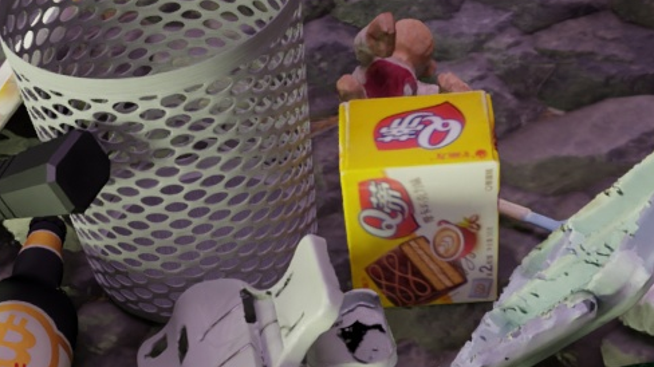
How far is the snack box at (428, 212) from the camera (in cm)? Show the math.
Edge pixels: (419, 94), (419, 305)
Physical size ≈ 11.7 cm
Size in the image = 305 - 94 = 211 px
Focal length ≈ 1230 px
Depth = focal length * physical size / size in the image = 1230 * 11.7 / 211 = 68.2 cm
